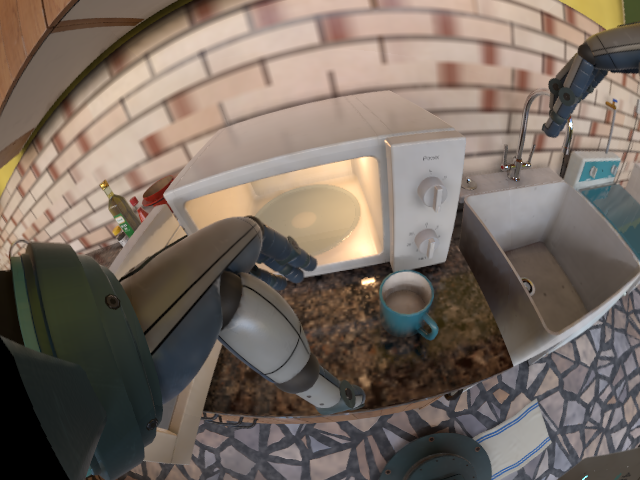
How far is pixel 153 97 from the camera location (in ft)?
1.622

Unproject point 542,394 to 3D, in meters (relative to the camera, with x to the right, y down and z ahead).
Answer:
(1.177, 0.818, 0.709)

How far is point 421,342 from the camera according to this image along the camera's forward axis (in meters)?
0.350

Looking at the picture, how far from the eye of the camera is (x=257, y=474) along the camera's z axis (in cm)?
78.8

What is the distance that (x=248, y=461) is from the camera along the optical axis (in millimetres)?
845

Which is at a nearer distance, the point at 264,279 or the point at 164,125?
the point at 264,279

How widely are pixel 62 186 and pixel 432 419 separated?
1.998m

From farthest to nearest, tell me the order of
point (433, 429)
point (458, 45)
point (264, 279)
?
point (433, 429)
point (458, 45)
point (264, 279)

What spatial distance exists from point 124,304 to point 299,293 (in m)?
0.442

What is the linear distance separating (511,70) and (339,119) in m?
0.651

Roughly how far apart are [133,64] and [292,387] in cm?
81.8

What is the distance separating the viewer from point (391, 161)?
291 millimetres

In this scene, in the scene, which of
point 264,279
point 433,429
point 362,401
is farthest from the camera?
point 433,429

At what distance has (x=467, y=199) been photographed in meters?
0.650

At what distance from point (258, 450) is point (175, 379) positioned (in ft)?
4.485

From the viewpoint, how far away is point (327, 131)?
345 mm

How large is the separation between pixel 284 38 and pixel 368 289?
608 mm

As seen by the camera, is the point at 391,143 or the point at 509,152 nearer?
the point at 391,143

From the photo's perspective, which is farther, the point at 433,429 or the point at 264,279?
the point at 433,429

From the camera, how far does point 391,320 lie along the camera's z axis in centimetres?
33.2

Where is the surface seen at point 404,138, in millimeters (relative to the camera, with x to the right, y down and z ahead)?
(109, -131, 282)

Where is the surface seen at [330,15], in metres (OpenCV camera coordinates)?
(0.025, -0.536, 0.407)

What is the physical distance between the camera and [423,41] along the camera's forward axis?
444mm
